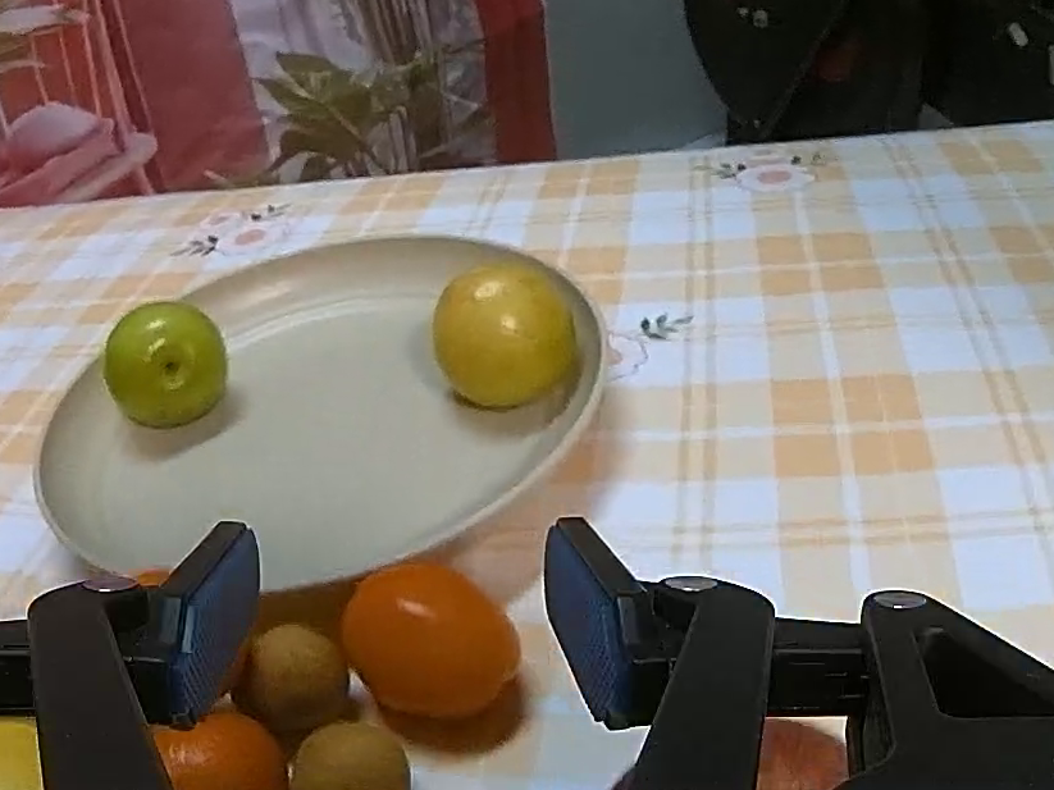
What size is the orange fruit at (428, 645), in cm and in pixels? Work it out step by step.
Real size ≈ 3.8 cm
Opposite edges: (361, 679), (504, 608)
Apparent size = sqrt((504 - 361)^2 + (679 - 608)^2) = 160 px
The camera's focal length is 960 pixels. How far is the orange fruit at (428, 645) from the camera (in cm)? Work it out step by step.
Distance = focal length * real size / apparent size = 960 * 3.8 / 160 = 22.8 cm
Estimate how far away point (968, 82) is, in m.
1.06
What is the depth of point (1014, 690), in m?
0.07
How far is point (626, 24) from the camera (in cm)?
154.8
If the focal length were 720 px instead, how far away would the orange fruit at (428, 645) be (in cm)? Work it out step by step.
Distance = focal length * real size / apparent size = 720 * 3.8 / 160 = 17.1 cm
